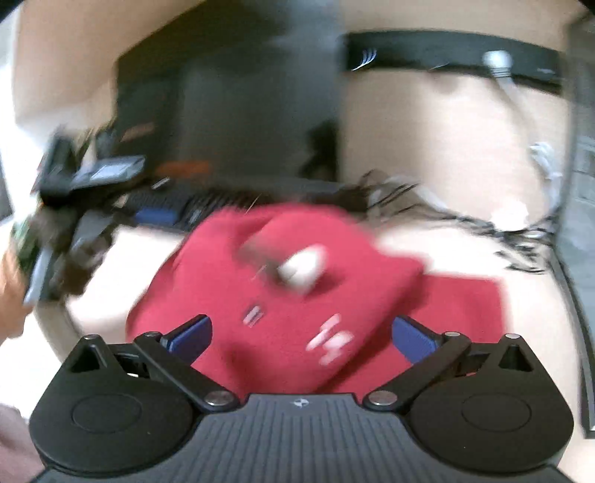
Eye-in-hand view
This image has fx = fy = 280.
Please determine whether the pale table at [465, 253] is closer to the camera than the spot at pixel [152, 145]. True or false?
True
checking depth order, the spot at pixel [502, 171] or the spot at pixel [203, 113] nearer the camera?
The spot at pixel [502, 171]
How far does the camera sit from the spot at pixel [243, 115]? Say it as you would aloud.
Forty-two centimetres
